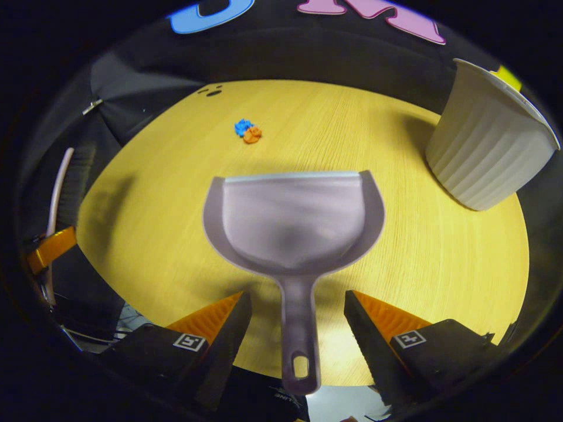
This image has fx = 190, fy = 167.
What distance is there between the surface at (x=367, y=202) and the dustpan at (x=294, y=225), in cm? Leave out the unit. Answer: 9.0
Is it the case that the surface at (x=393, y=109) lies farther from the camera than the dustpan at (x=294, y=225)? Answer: yep
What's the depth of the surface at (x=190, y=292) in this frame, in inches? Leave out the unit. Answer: 6.9
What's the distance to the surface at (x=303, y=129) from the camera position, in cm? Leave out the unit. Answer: 30.6
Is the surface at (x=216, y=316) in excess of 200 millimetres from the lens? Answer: nope
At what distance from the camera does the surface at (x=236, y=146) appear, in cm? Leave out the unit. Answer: 29.2
